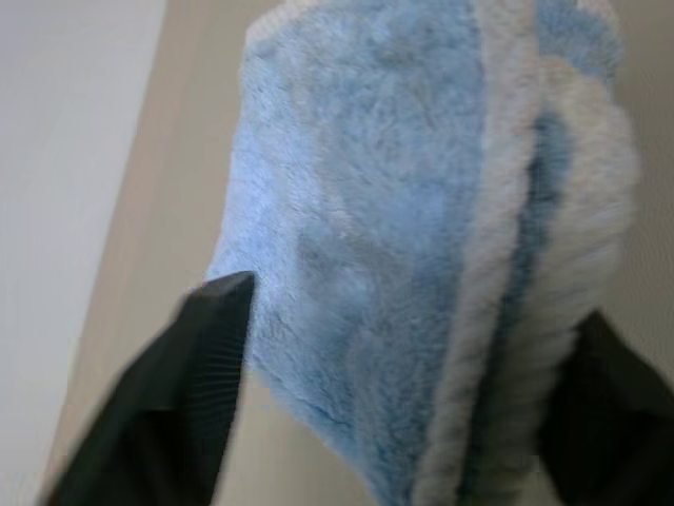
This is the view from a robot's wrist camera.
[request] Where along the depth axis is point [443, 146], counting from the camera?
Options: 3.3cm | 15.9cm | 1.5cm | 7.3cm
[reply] 7.3cm
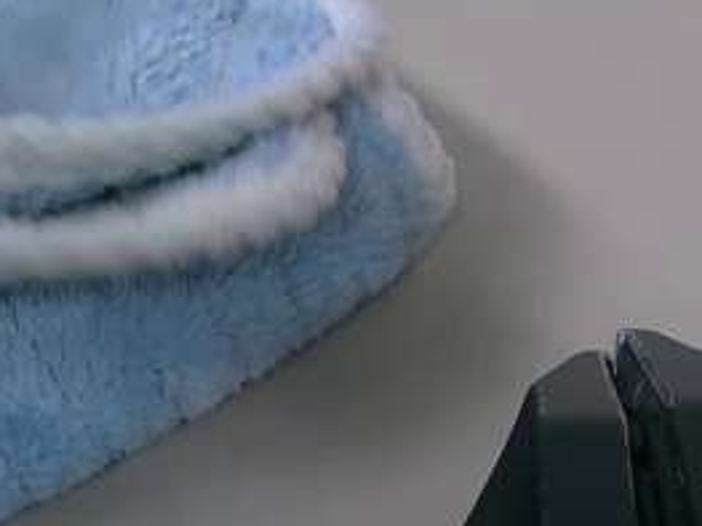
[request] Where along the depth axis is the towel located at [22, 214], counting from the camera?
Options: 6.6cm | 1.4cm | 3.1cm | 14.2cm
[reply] 14.2cm
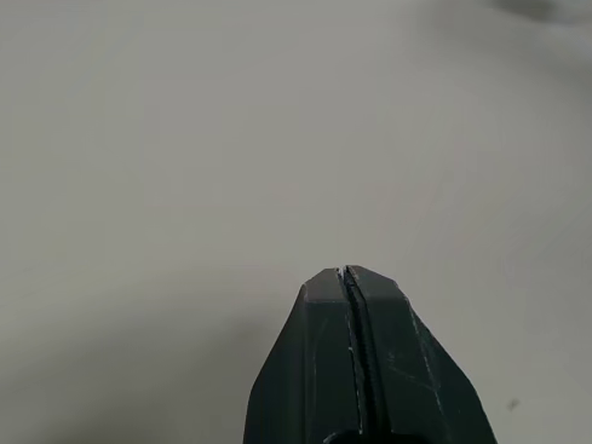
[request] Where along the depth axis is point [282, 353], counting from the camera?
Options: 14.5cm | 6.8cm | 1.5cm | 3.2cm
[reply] 6.8cm
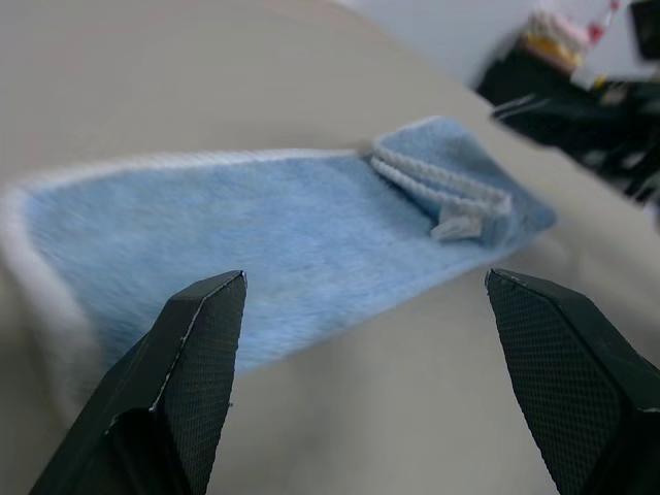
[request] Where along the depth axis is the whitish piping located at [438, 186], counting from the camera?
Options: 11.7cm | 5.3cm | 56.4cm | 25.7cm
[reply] 25.7cm
